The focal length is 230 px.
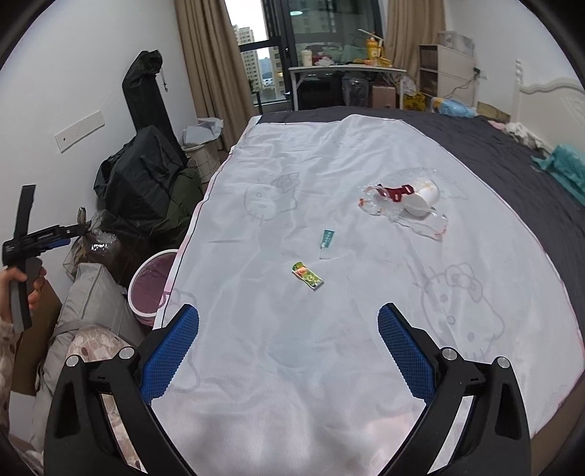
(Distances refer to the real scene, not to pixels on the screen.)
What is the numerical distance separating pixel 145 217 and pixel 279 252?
0.855 metres

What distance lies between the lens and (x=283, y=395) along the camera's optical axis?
0.672ft

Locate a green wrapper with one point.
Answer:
[308,276]

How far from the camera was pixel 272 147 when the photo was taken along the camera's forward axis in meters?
0.661

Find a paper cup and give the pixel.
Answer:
[424,199]

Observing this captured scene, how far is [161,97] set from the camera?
1.120 meters

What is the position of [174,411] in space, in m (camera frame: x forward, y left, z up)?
(0.175, 0.125, -0.182)

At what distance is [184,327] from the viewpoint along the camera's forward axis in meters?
0.092

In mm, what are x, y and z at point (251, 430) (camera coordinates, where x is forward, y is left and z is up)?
(175, 38, -194)

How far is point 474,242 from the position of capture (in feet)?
1.014

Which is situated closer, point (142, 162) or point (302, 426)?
point (302, 426)

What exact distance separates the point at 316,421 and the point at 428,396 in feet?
0.596

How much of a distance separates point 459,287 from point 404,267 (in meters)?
0.095

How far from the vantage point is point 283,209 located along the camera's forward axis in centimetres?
42.9

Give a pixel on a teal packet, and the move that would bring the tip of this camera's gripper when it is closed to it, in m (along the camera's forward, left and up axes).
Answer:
[328, 238], offset (0.239, -0.066, 0.048)

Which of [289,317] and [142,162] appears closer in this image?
[289,317]

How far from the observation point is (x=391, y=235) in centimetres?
35.1

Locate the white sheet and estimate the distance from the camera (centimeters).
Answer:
(366, 330), 24.9 centimeters

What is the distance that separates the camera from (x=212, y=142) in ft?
5.156

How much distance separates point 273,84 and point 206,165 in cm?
248.9

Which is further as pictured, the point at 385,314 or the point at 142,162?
the point at 142,162
